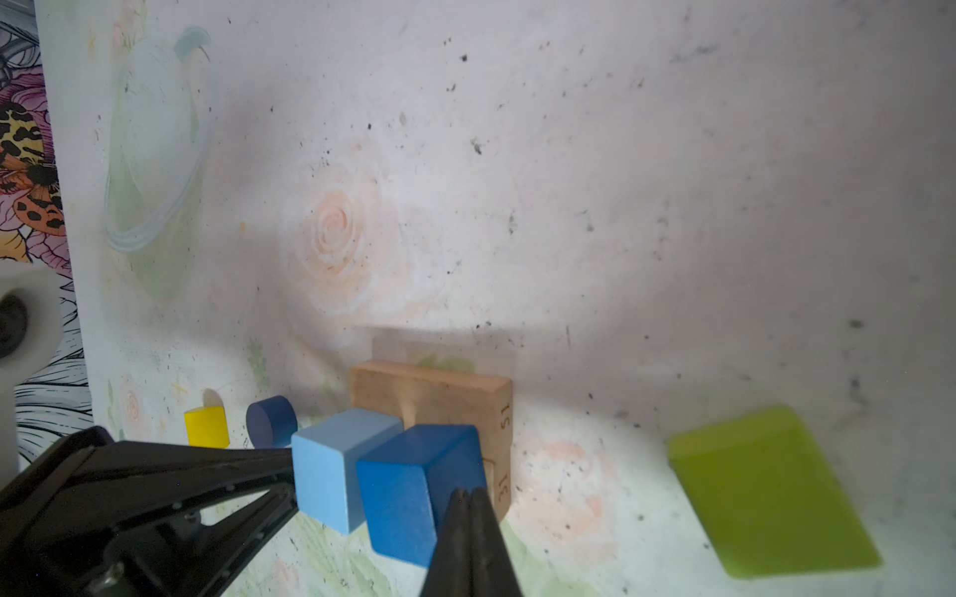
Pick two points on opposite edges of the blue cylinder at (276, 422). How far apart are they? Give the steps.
True span ~ 3.0 cm
Opposite edges: (247, 429), (296, 418)
Span in pixels = sqrt((296 - 247)**2 + (429 - 418)**2) = 50 px
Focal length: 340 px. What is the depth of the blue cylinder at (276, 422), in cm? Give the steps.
Depth = focal length * true span / span in pixels = 340 * 3.0 / 50 = 20.4 cm
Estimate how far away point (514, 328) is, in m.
0.125
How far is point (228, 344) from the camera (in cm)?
23.9
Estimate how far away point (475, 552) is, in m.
0.070
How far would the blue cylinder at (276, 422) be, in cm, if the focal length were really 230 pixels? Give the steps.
Depth = focal length * true span / span in pixels = 230 * 3.0 / 50 = 13.8 cm
